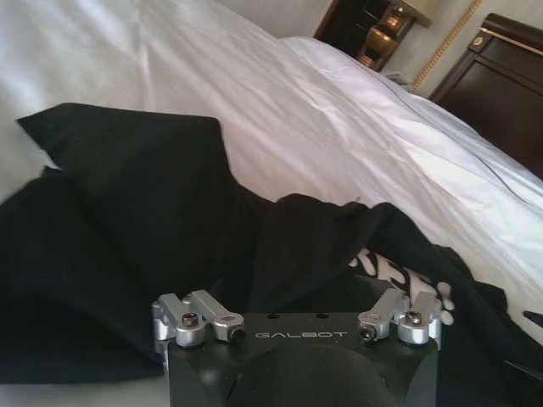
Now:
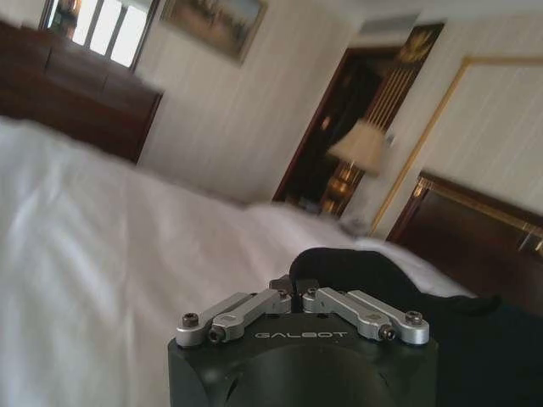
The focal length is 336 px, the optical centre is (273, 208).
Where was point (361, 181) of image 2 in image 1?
[409, 31]
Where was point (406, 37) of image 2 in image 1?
out of view
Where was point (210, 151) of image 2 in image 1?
out of view
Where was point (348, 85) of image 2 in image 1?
out of view
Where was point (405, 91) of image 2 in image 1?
out of view
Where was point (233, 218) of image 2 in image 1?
[264, 34]
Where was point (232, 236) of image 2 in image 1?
[264, 44]
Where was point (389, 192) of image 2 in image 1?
[442, 44]
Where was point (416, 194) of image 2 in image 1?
[476, 43]
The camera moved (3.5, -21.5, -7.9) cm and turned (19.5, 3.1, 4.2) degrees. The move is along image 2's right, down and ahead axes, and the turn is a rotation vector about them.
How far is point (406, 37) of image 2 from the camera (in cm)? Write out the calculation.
Match in image 1: out of view, so can't triangulate
Estimated depth ~ 276.2 cm
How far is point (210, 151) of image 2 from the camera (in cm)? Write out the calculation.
Match in image 1: out of view, so can't triangulate
Estimated depth ~ 337.0 cm
